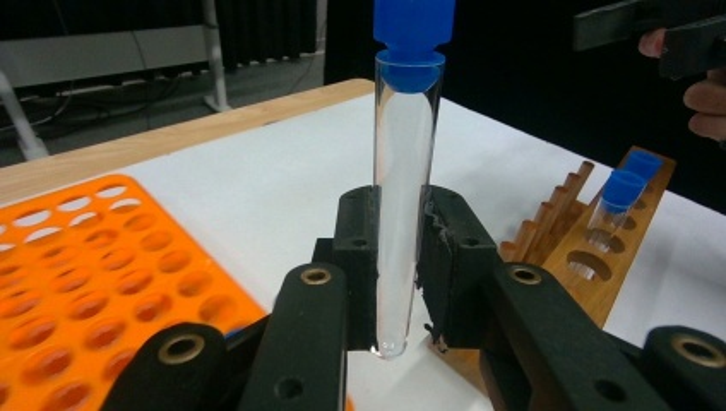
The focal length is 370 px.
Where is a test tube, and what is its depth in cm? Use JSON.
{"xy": [406, 79], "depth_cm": 6.4}
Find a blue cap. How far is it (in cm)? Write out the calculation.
Pixel: (624, 187)
Edges: (609, 212), (631, 173)
Span in the image = sqrt((631 - 609)**2 + (212 - 173)**2) = 45 px
Actual span ~ 2.2 cm
Depth = focal length * actual span / span in the image = 370 * 2.2 / 45 = 18.1 cm
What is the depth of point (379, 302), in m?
0.095
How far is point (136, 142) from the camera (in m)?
0.430
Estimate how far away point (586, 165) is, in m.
0.308
